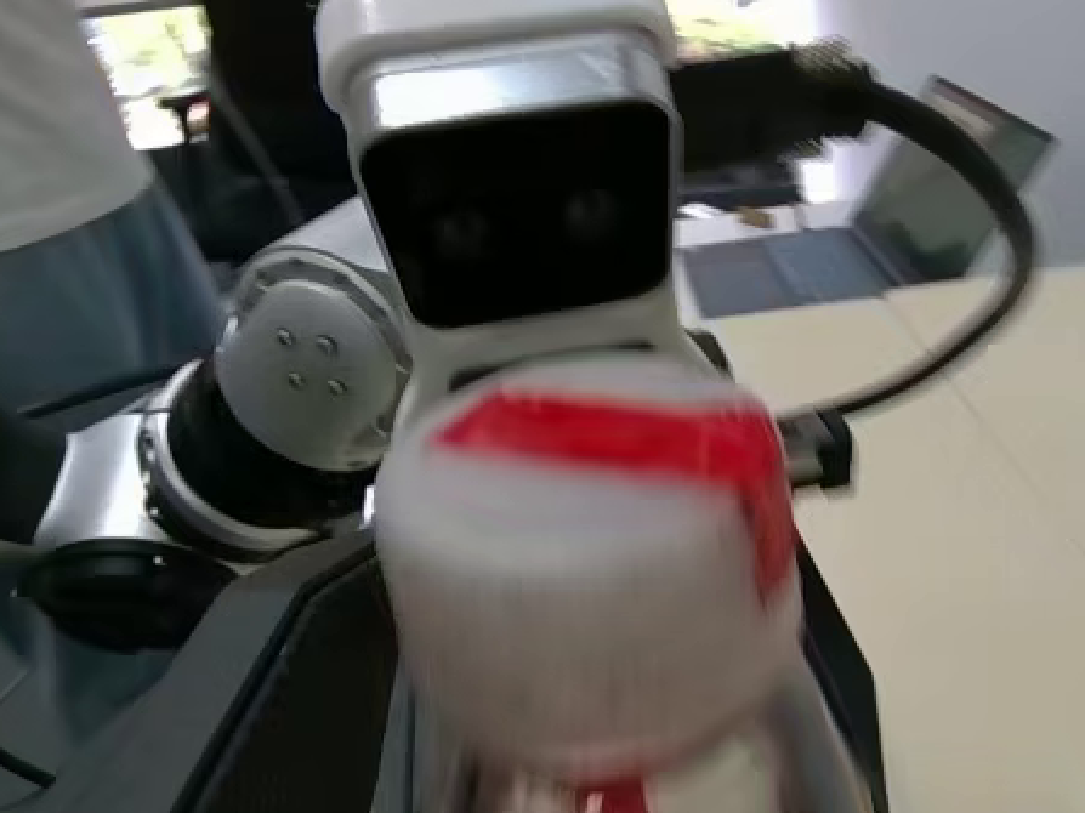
Prompt: How far does the camera sit from the cap located at (593, 498) in mm? Format: JSON
Response: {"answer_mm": 83}

Prompt: How wide does the cap located at (593, 498) measure in mm? Format: JSON
Response: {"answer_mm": 37}

